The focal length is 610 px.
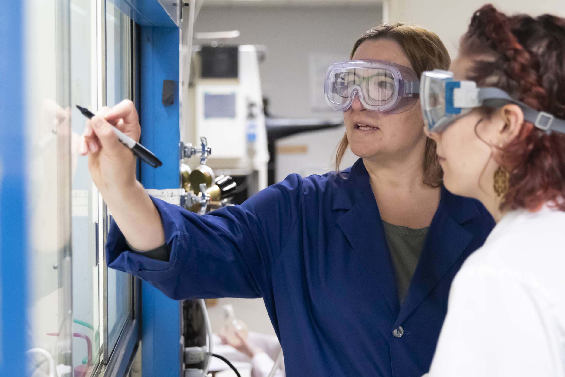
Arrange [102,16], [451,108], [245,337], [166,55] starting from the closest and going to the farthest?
[451,108] < [102,16] < [166,55] < [245,337]

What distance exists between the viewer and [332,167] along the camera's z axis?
1.66 m

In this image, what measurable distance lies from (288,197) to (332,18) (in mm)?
5222

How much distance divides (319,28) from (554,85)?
5.58 metres

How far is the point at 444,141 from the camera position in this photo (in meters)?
0.89

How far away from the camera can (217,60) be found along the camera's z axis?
4574mm

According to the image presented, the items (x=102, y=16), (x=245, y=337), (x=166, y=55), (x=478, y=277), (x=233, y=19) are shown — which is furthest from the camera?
(x=233, y=19)

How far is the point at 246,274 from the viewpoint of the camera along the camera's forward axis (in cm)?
126

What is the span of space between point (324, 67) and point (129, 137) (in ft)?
18.0

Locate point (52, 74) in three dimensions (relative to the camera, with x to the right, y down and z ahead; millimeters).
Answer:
(-279, -139, 735)

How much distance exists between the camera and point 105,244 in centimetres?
114

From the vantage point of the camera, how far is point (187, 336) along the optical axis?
1.85 m

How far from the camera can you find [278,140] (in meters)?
6.24

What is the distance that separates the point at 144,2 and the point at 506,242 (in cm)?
73

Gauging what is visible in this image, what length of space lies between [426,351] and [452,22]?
11.5 ft

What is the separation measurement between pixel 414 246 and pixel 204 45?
147 inches

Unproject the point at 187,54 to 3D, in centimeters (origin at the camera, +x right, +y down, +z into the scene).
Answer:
(-24, -34, 152)

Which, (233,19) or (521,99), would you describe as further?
(233,19)

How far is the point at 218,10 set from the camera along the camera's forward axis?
6060 millimetres

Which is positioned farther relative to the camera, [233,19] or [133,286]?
[233,19]

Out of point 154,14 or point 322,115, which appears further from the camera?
point 322,115

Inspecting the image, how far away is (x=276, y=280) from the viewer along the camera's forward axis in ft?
4.09

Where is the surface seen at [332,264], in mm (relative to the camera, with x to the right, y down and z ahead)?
(100, 152, 1221)
